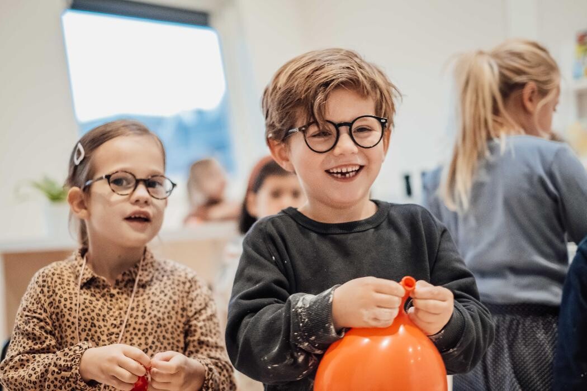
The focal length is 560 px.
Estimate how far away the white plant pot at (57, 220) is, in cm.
279.7
